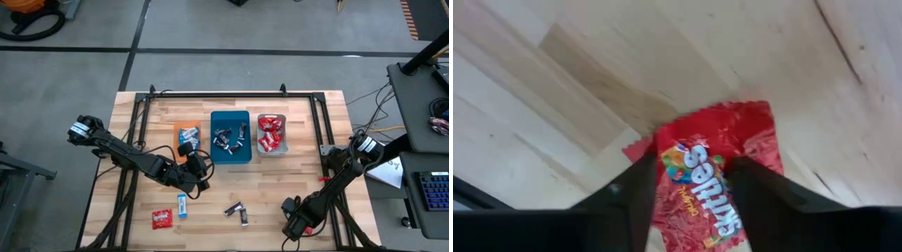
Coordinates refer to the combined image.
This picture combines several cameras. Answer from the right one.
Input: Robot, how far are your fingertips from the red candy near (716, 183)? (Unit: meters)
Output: 0.012 m
